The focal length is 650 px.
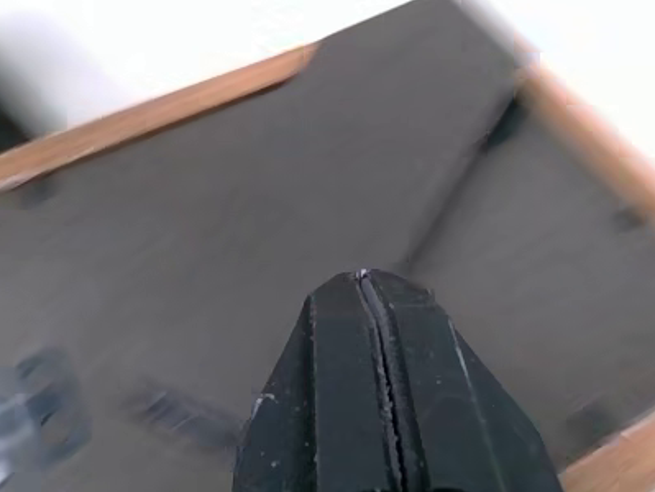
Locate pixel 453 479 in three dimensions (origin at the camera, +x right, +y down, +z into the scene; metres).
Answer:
(0.011, 0.021, 0.058)

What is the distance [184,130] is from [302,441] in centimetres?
10.6

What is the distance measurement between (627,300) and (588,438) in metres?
0.032

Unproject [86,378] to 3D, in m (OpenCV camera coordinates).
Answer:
(-0.044, 0.024, 0.117)

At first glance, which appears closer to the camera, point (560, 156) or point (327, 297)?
point (327, 297)

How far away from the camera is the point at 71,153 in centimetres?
14.8

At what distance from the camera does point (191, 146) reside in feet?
0.493

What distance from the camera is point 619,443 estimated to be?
0.117 metres

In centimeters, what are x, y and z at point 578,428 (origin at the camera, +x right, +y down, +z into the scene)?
(4.5, 3.3, 11.8)

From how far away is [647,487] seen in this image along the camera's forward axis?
11.4cm

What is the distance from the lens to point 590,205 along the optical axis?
147mm

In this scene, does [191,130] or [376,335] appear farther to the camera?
[191,130]

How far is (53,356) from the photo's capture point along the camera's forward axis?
120 mm

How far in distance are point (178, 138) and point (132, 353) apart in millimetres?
56

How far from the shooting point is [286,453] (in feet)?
0.205

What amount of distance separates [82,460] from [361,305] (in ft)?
0.198

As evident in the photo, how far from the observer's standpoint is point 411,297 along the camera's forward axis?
0.081 metres

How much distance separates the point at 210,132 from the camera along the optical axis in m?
0.153

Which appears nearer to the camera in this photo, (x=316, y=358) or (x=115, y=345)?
(x=316, y=358)

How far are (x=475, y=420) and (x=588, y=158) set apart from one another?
0.107 meters
